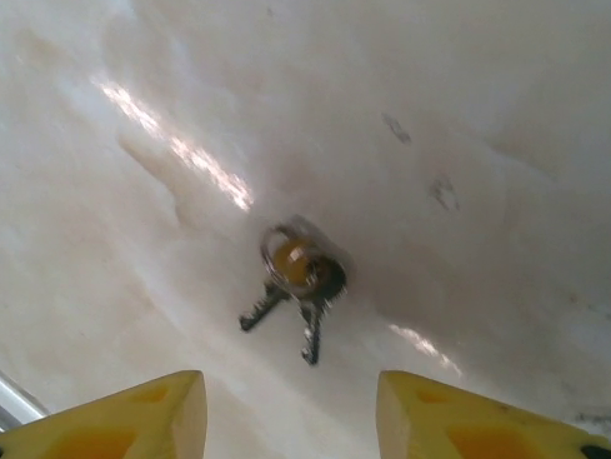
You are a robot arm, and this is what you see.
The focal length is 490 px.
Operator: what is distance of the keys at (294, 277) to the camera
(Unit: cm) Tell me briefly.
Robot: About 11.1 cm.
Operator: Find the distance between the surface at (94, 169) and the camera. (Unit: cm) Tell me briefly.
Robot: Somewhere near 11.6 cm.
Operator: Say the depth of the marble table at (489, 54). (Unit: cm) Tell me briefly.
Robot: Roughly 9.1 cm from the viewpoint.
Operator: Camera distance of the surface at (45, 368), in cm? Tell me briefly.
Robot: Roughly 13.9 cm from the viewpoint.
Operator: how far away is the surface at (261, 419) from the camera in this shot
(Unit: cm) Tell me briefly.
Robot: 12.8 cm.
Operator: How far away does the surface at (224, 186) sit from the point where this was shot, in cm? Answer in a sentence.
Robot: It's about 11.1 cm away.
